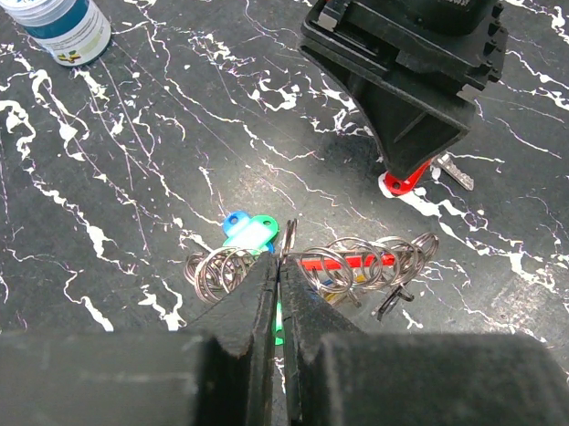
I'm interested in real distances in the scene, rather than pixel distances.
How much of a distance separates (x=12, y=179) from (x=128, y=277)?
5.94 inches

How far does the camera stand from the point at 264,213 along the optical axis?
30.0 centimetres

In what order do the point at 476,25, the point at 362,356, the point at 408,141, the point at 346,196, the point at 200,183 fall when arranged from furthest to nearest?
the point at 200,183, the point at 346,196, the point at 408,141, the point at 476,25, the point at 362,356

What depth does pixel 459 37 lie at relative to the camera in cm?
18.7

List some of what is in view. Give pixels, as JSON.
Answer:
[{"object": "keyring", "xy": [352, 261]}]

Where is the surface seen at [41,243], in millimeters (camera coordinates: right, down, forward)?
(-198, 25, 319)

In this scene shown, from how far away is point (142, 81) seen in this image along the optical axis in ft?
1.169

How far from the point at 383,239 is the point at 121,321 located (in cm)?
19.9

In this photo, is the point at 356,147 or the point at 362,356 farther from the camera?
the point at 356,147

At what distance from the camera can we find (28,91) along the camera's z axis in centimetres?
37.3

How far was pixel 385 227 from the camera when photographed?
28.3cm

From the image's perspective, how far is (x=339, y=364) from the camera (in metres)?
0.032

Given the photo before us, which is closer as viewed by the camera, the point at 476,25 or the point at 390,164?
the point at 476,25

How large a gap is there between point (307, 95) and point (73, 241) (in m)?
0.224

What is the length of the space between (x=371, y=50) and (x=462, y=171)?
0.137 meters

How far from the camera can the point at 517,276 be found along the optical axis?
26.0 cm

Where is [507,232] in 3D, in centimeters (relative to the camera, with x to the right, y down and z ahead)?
(15.3, 1.3, 27.0)

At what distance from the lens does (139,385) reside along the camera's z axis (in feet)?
0.100
